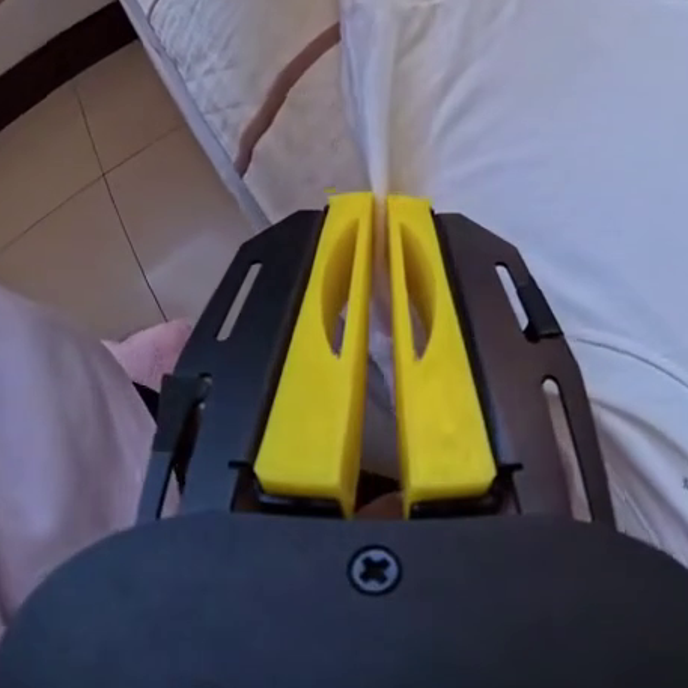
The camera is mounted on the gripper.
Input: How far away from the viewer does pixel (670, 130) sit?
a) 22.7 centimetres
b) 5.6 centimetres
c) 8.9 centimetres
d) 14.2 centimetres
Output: d
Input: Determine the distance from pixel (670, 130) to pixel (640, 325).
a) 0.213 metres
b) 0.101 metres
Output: b
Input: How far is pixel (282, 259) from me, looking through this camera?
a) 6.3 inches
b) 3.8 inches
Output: b
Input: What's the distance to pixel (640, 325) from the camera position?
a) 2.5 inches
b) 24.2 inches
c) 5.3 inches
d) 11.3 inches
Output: c
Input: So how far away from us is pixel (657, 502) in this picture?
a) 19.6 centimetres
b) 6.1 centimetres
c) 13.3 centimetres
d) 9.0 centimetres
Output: c
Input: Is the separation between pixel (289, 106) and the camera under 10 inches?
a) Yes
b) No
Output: a
